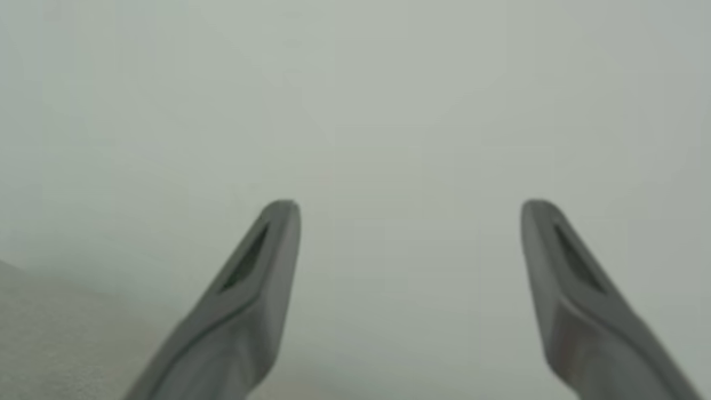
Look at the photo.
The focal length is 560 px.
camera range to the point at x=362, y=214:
23.4 inches.
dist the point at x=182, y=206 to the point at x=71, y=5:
11.5 inches.
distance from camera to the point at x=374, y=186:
22.9 inches.
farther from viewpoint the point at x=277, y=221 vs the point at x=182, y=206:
The point at x=182, y=206.
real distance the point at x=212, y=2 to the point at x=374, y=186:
10.8 inches.
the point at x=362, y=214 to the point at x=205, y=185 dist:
8.3 inches.
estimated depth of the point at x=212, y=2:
24.5 inches.
